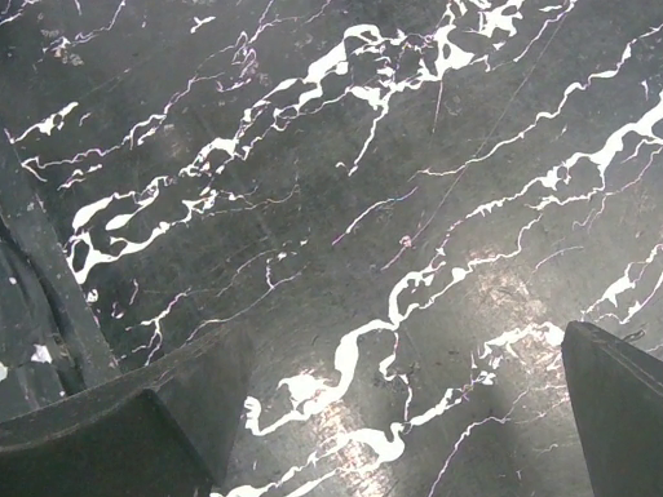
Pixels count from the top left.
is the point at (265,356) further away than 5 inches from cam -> Yes.
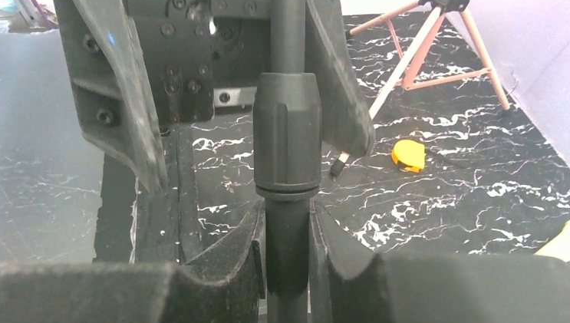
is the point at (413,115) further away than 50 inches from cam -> No.
